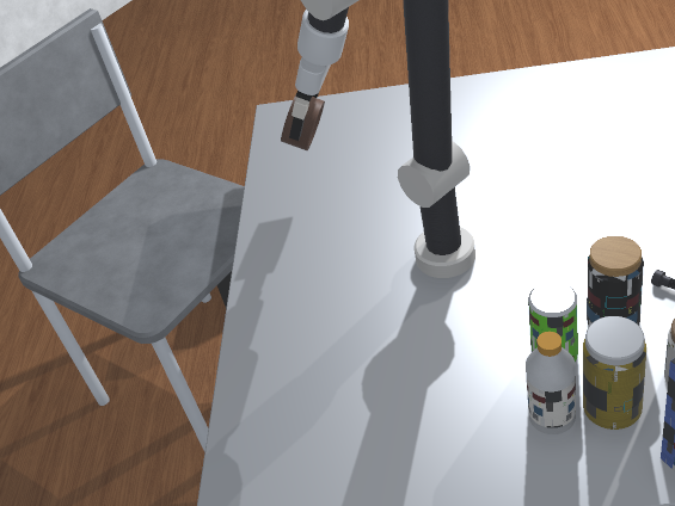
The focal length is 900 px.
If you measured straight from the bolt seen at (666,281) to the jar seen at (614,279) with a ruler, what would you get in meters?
Around 0.17 meters
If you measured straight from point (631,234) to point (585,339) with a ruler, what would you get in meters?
Around 0.39 meters
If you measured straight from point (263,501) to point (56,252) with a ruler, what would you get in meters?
Around 0.95 meters
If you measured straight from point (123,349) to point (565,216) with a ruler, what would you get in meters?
Around 1.30 meters
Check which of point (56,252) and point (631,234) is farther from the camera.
Point (56,252)
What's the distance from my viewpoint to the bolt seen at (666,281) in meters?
Around 1.33 meters
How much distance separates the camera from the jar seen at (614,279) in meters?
Around 1.21 meters
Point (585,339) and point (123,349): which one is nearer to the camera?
Point (585,339)
